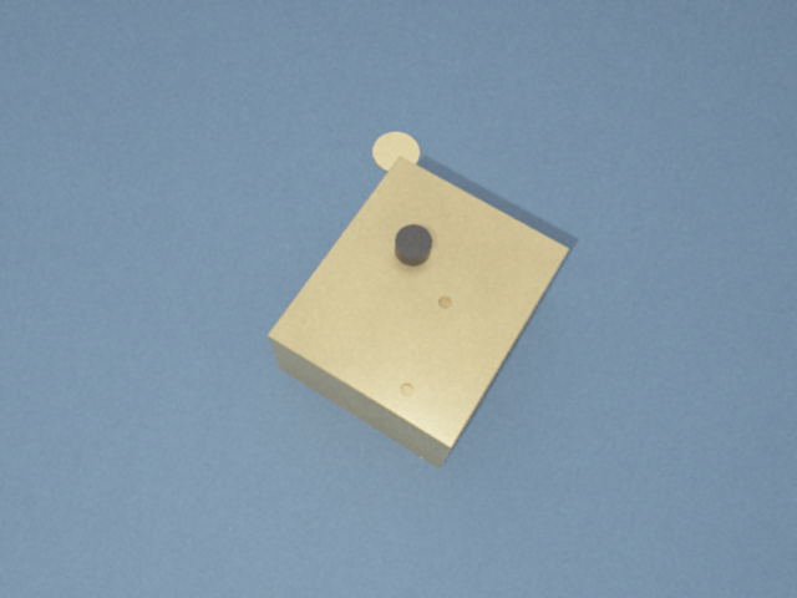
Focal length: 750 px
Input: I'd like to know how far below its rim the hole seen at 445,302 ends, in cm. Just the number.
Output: 0.4
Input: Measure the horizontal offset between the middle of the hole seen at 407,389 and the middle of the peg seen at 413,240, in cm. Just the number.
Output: 6.4
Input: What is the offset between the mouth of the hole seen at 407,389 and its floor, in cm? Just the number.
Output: 0.3
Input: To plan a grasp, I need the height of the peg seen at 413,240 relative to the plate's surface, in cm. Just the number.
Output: 0.8
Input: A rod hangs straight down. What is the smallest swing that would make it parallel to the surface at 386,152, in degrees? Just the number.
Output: 90
